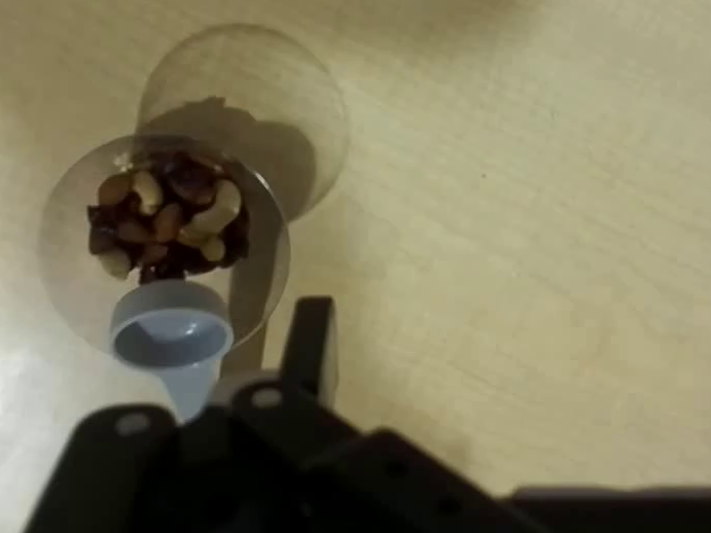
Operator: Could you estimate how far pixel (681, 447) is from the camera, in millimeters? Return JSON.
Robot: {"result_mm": 425}
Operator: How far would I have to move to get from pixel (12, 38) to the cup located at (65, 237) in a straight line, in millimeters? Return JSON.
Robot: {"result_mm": 85}
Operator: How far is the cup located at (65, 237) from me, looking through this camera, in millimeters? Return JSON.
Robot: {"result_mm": 343}
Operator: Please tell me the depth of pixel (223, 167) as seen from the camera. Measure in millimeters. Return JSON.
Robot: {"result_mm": 322}
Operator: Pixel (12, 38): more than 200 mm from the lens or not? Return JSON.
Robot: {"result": true}
